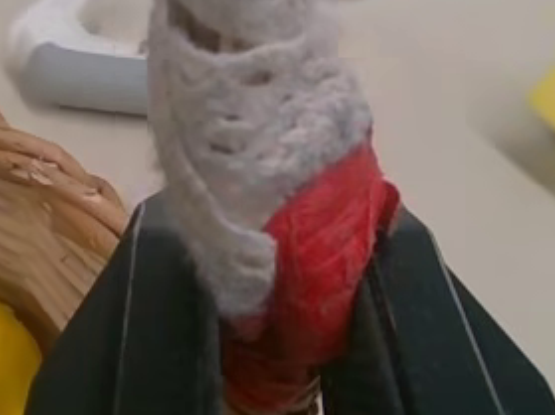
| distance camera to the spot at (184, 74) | 6.2 cm |
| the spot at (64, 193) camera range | 17.1 cm |
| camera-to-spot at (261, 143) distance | 6.3 cm |
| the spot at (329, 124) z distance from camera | 6.5 cm |
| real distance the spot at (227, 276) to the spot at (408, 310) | 1.5 cm |
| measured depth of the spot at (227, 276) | 6.7 cm |
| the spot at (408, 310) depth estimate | 6.7 cm |
